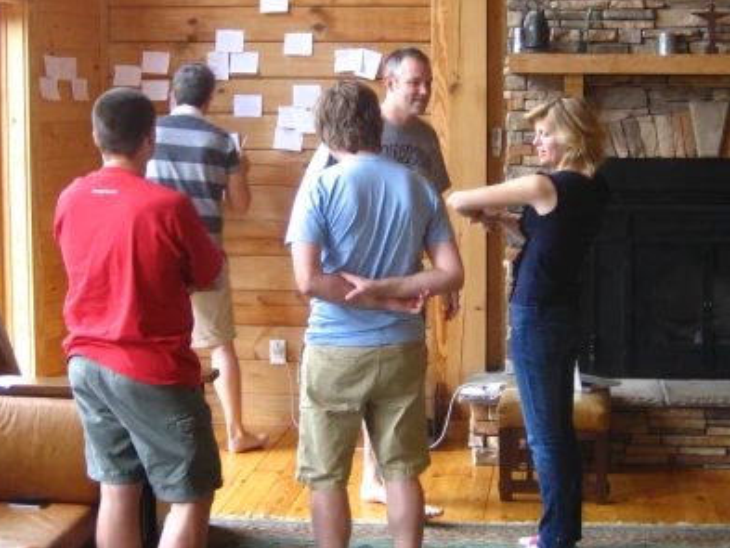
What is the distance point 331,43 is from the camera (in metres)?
5.11

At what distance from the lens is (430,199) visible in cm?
304

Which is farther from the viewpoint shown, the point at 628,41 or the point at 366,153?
the point at 628,41

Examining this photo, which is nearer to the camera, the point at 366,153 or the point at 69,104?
the point at 366,153

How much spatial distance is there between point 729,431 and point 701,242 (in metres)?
0.77

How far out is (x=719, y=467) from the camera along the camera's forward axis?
469 centimetres

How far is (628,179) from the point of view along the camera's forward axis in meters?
4.83

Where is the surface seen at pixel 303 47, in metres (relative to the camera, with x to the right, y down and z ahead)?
(-0.27, -0.98, 5.11)

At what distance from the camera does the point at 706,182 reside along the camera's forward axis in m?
4.79

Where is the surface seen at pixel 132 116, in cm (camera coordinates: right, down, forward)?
(-54, -36, 275)

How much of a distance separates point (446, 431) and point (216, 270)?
243 cm

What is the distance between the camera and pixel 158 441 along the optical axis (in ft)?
9.28

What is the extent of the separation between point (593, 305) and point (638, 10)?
1.22 m

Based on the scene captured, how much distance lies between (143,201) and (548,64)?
2.34 metres

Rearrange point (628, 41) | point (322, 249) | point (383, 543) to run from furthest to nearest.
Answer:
point (628, 41)
point (383, 543)
point (322, 249)

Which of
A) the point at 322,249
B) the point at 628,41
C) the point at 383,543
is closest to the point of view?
the point at 322,249

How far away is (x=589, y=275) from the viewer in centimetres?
490

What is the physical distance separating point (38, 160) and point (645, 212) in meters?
2.48

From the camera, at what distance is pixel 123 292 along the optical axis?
2.73 meters

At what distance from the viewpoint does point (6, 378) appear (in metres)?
3.33

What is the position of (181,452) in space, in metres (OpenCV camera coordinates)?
(-0.43, 0.41, 2.84)

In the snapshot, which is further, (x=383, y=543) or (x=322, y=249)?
(x=383, y=543)

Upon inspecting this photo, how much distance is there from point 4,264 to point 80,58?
0.93m
